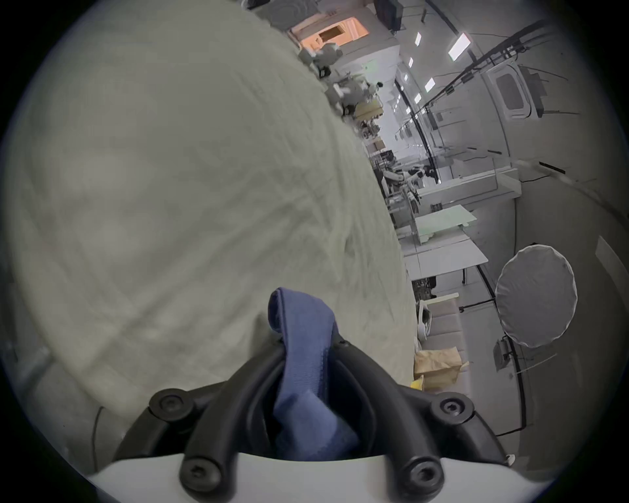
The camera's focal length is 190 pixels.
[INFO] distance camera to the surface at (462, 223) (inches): 130.2
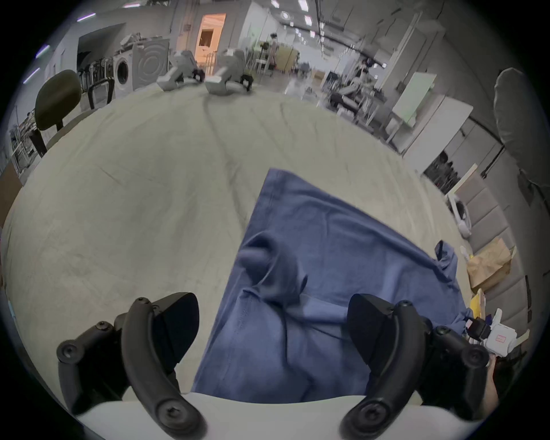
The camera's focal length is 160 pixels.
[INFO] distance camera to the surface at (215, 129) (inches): 10.7
